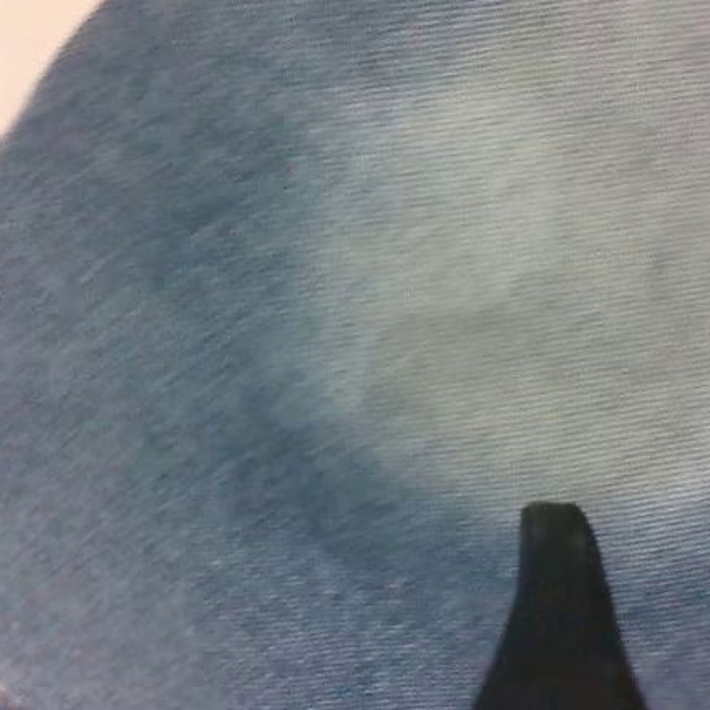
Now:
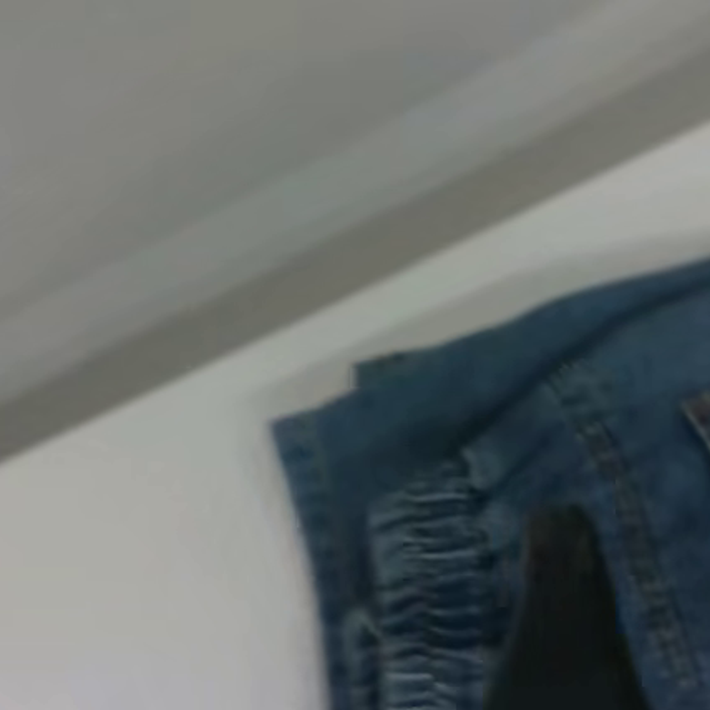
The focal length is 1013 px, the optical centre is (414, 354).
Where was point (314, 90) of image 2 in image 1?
out of view
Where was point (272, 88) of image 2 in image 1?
out of view
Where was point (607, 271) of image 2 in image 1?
out of view
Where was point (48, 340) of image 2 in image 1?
out of view
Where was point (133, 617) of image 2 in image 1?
out of view
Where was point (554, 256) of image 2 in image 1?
out of view
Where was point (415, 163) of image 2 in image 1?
out of view
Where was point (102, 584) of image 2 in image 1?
out of view
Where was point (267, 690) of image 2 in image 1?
out of view
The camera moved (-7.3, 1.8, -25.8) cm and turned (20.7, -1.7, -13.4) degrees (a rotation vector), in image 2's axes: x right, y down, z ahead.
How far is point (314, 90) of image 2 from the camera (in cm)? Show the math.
Same point in image 1: out of view, so can't triangulate
Depth ~ 45.2 cm
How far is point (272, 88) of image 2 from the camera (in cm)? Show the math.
Same point in image 1: out of view, so can't triangulate
Depth ~ 43.7 cm
